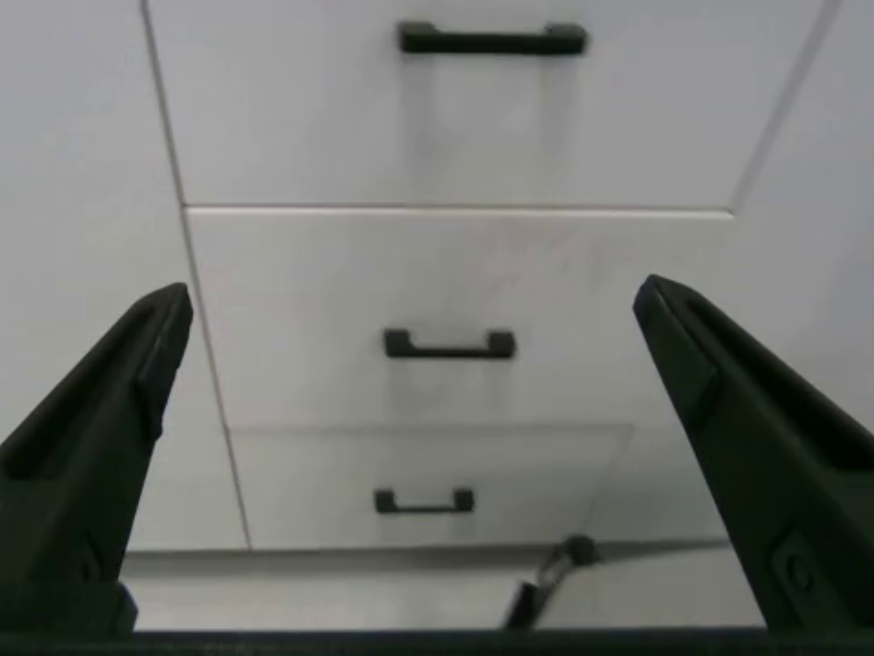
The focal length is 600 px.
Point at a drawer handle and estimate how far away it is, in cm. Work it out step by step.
Location: (561, 42)
Opposite edges: (399, 37), (586, 40)
Span in pixels = √((586 − 399)² + (40 − 37)²) = 187 px
True span ≈ 10.2 cm
Distance = focal length × true span / span in pixels = 600 × 10.2 / 187 = 32.7 cm
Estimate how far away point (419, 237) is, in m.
0.409
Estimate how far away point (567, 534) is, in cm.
66.8
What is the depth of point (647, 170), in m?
0.387
